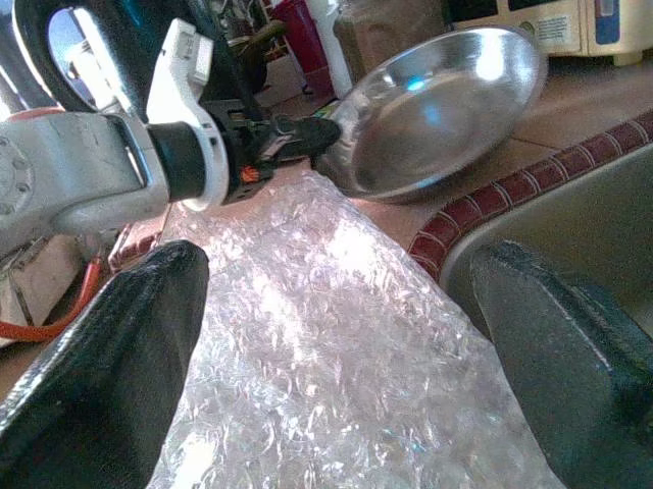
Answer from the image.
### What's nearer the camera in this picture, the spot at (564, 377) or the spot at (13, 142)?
The spot at (564, 377) is nearer.

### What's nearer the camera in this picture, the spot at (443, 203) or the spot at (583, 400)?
The spot at (583, 400) is nearer.

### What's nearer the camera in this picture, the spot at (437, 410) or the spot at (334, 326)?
The spot at (437, 410) is nearer.

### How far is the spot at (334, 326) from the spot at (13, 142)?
My estimate is 16.8 cm.

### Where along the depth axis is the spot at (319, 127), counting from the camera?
29.6 cm or so.

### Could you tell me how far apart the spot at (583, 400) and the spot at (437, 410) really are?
4.1 cm

